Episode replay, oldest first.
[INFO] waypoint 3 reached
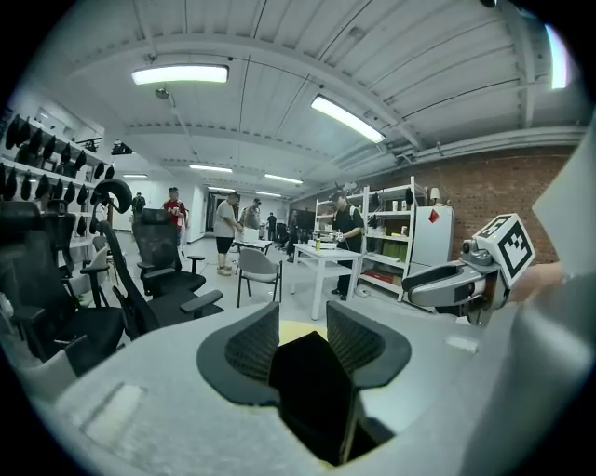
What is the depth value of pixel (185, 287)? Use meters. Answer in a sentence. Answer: The estimated depth of pixel (185, 287) from the camera is 0.96 metres.
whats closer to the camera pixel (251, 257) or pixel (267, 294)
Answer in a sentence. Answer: Between pixel (251, 257) and pixel (267, 294), the one closer to the camera is pixel (251, 257).
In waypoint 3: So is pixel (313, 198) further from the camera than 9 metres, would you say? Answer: No
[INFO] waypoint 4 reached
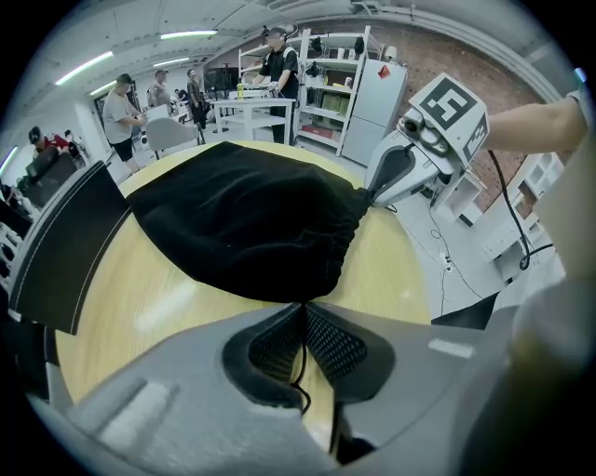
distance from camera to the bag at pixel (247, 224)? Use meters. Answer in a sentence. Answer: The estimated depth of the bag at pixel (247, 224) from the camera is 0.14 metres.
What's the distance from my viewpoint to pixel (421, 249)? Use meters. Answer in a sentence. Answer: Judging by eye, pixel (421, 249) is 1.11 metres from the camera.
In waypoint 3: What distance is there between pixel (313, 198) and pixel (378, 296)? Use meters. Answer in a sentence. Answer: The 3D distance between pixel (313, 198) and pixel (378, 296) comes to 3.87 metres.
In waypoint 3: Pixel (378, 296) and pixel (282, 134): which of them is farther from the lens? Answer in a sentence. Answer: Between pixel (378, 296) and pixel (282, 134), the greater distance from the camera belongs to pixel (282, 134).
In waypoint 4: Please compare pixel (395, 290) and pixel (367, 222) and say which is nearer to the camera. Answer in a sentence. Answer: For pixel (395, 290) versus pixel (367, 222), closer to the camera is pixel (395, 290).
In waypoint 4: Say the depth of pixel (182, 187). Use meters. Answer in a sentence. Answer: Pixel (182, 187) lies at roughly 0.18 metres from the camera.
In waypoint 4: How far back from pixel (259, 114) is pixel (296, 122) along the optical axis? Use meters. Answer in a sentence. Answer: Taking pixel (259, 114) as the reference, pixel (296, 122) is farther away by 0.78 metres.
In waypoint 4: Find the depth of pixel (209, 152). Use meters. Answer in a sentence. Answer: The z-distance from the camera to pixel (209, 152) is 0.24 metres.
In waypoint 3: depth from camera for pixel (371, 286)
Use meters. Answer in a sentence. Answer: The picture puts pixel (371, 286) at a depth of 2.45 metres.
